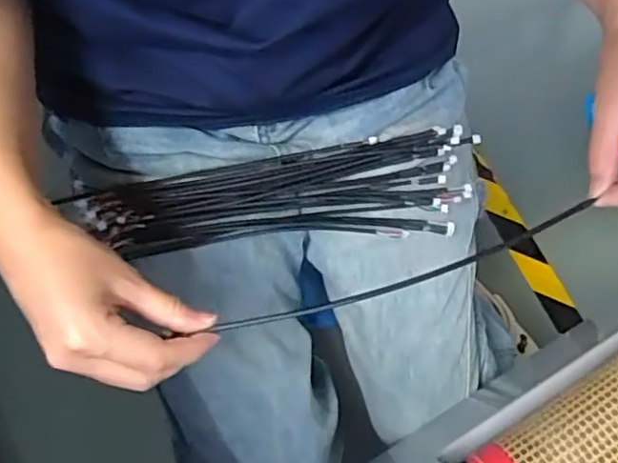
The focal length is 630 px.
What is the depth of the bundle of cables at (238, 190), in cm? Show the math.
Edge pixels: (53, 204), (453, 164)
True size ≈ 31.1 cm
Size in the image = √((453 - 53)² + (204 - 164)²) = 402 px
Depth = focal length × true size / size in the image = 630 × 31.1 / 402 = 48.7 cm
